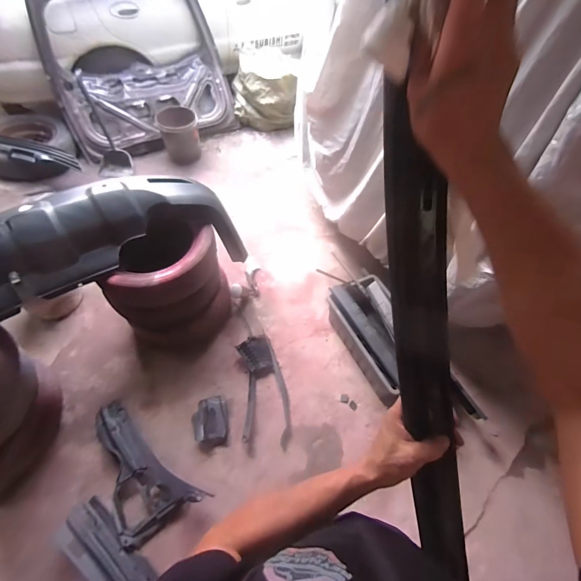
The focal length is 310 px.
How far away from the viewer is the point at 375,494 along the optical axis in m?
1.250

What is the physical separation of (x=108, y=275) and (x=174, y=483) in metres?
0.910

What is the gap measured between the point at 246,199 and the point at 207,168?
55.0 centimetres

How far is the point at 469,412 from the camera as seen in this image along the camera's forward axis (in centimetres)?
136.0

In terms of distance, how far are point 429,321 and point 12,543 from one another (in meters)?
1.702

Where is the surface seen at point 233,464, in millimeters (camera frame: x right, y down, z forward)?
(-248, 753, 1341)

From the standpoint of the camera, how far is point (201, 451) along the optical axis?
136.0cm

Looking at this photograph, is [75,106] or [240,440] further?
[75,106]

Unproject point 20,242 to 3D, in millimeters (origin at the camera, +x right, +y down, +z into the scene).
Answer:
(-950, -169, 1090)

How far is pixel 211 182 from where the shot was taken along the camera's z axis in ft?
8.388

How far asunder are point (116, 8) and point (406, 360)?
112.43 inches

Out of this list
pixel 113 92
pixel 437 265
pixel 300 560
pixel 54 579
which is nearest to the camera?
pixel 300 560

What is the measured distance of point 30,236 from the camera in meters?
1.096

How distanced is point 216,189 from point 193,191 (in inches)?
43.92

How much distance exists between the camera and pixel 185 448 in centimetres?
137.6

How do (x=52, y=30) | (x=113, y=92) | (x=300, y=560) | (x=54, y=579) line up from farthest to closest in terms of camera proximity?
(x=113, y=92) → (x=52, y=30) → (x=54, y=579) → (x=300, y=560)

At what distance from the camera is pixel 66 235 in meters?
1.147

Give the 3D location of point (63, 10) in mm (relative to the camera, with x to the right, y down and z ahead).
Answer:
(-1418, -1746, 1933)

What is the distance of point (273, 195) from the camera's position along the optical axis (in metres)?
2.247

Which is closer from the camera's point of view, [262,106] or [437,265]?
[437,265]

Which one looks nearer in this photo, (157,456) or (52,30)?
(157,456)

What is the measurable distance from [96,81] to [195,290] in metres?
1.882

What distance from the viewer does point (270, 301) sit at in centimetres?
180.2
